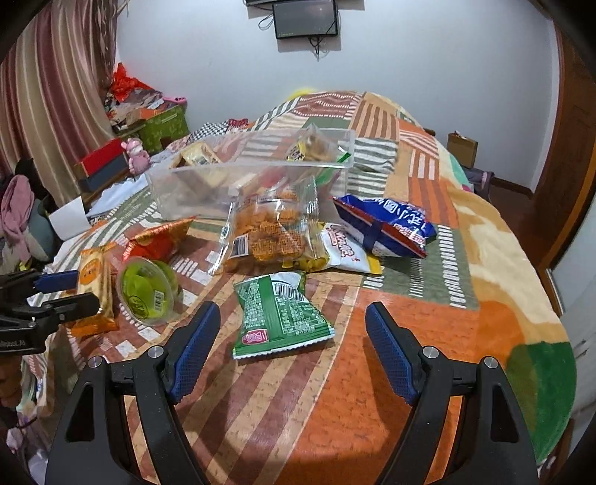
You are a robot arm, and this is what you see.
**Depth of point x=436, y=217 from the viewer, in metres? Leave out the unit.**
0.234

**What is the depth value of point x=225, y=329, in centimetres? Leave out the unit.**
14.9

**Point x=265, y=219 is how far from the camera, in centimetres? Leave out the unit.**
18.6

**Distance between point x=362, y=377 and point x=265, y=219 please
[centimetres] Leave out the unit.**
13.6

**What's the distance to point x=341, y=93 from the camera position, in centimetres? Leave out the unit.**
59.5

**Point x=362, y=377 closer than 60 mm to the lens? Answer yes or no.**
no

